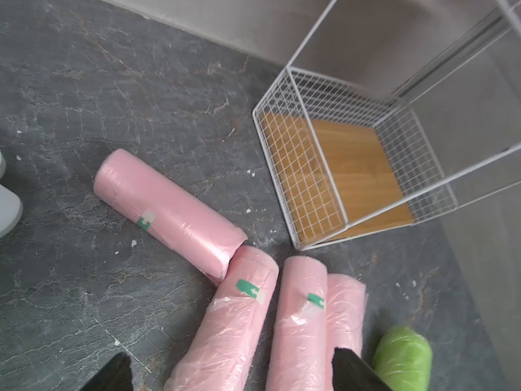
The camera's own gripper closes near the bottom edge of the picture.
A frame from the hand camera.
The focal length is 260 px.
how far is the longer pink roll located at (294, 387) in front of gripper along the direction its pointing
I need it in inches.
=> Approximately 3 in
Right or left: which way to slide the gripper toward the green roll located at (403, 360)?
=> Right
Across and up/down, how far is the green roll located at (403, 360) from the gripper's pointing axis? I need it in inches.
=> 8 in to the right; 7 in down
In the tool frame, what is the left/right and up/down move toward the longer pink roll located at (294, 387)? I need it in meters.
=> 0.05 m to the right; 0.13 m down
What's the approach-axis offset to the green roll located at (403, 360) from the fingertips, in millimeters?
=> Approximately 133 mm
